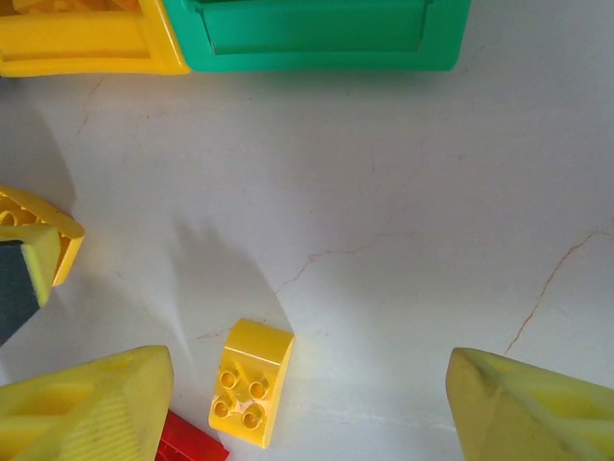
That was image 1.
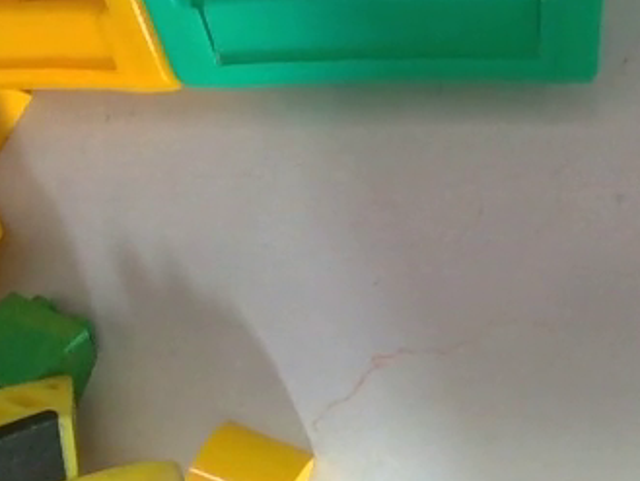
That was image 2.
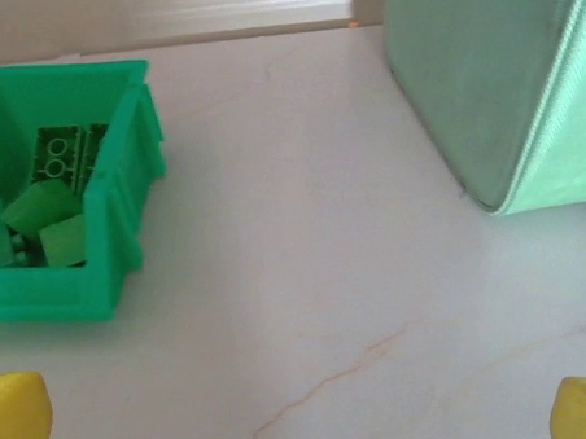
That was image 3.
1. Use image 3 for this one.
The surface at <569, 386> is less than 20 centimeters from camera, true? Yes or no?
Yes
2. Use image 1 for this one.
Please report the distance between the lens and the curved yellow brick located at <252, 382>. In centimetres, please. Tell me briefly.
Looking through the camera, the curved yellow brick located at <252, 382> is about 18.2 centimeters away.
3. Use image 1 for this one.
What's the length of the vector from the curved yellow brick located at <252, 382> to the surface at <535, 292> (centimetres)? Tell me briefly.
Straight-line distance, the curved yellow brick located at <252, 382> to the surface at <535, 292>: 14.0 centimeters.
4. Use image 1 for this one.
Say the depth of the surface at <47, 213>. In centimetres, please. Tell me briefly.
Along the camera's viewing axis, the surface at <47, 213> is 21.9 centimeters out.
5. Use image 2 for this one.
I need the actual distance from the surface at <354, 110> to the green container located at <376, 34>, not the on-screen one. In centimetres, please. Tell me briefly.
From the surface at <354, 110> to the green container located at <376, 34> it is 4.2 centimeters.
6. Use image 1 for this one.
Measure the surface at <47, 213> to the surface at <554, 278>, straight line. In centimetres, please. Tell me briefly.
As the crow flies, the surface at <47, 213> to the surface at <554, 278> is 27.2 centimeters.
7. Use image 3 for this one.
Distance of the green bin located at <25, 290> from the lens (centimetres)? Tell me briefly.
The distance from the camera to the green bin located at <25, 290> is 26.5 centimeters.
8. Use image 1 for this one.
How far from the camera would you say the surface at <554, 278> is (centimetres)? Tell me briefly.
Along the camera's viewing axis, the surface at <554, 278> is 17.1 centimeters out.
